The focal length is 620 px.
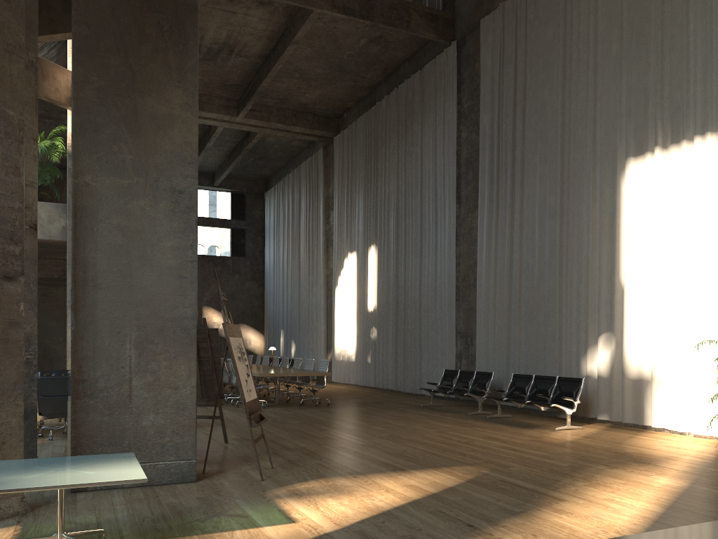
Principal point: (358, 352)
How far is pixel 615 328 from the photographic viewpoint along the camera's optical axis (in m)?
10.4

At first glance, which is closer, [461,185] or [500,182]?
[500,182]

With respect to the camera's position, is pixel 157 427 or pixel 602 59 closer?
pixel 157 427

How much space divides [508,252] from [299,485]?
28.4ft

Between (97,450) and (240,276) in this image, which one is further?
(240,276)

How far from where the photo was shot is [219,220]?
29.5 meters

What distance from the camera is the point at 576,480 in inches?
241

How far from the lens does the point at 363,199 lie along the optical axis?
19379 millimetres

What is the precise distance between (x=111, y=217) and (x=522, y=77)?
9920 mm

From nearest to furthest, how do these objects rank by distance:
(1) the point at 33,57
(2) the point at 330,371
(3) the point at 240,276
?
(1) the point at 33,57 < (2) the point at 330,371 < (3) the point at 240,276

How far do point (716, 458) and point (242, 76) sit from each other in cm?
1653

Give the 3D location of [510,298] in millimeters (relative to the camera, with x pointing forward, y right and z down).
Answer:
(12917, 3182, -1137)

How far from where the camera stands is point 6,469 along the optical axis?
3.77m

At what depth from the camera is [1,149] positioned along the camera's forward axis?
4595 mm

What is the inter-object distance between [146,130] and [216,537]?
147 inches

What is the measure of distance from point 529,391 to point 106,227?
7.91m

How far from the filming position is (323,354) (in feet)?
74.6

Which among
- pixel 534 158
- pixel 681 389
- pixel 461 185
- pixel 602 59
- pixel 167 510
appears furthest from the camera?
pixel 461 185

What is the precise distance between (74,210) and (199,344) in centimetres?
281

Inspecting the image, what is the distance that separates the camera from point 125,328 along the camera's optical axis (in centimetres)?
563

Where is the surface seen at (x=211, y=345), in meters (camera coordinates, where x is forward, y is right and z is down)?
(7.95, -1.91, -0.09)

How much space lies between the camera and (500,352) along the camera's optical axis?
43.3 feet

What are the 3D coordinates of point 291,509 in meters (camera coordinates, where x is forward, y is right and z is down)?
(4.97, -0.55, 1.26)
